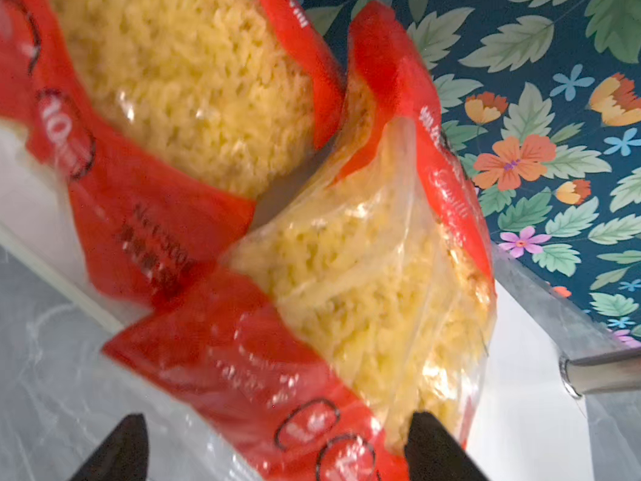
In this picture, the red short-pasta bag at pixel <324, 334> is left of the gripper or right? right
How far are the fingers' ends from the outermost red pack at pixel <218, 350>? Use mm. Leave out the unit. 33
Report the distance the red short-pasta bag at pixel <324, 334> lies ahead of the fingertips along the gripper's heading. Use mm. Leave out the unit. 45
